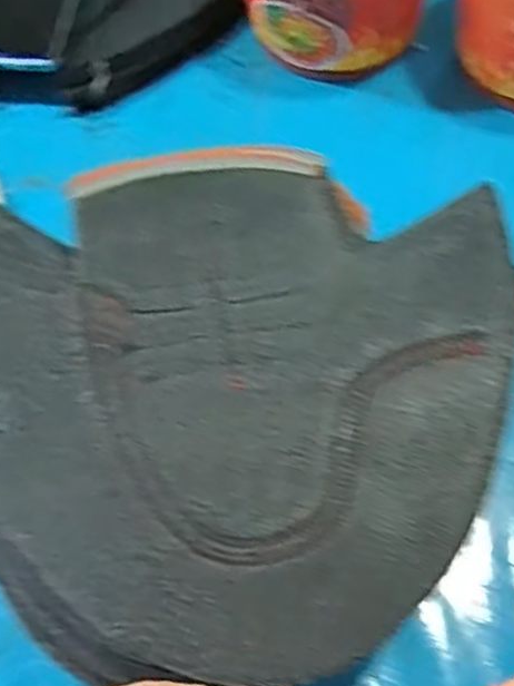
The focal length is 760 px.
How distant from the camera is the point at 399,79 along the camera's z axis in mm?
440

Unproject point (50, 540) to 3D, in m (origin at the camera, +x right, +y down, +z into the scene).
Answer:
(-0.059, 0.057, 0.222)

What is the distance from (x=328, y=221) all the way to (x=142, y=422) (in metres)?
0.095

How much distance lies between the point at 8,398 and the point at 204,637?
0.093 m

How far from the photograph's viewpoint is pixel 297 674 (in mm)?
205

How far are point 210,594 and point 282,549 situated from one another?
0.024m

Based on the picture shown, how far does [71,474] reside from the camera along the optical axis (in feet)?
0.746

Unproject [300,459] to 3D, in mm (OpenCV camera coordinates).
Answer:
(13, 35, 226)

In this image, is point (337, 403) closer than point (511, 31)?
Yes

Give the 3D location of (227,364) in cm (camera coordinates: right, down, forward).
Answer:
(-0.9, 0.7, 24.0)

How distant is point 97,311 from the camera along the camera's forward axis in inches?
9.85

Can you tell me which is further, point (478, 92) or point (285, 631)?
point (478, 92)

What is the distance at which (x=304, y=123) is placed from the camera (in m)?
0.451

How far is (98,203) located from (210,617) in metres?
0.145

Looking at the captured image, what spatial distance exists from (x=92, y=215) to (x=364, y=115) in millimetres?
230

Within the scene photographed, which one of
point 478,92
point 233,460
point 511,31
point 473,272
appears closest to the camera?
point 233,460

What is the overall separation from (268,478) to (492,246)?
0.114m

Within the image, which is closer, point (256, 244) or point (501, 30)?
point (256, 244)

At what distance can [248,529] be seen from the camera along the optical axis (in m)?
0.218

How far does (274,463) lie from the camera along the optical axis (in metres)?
0.225

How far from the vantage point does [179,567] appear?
0.216m

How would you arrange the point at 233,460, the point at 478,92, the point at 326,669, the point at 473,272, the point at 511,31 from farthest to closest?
the point at 478,92
the point at 511,31
the point at 473,272
the point at 233,460
the point at 326,669

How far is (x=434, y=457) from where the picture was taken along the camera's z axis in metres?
0.223
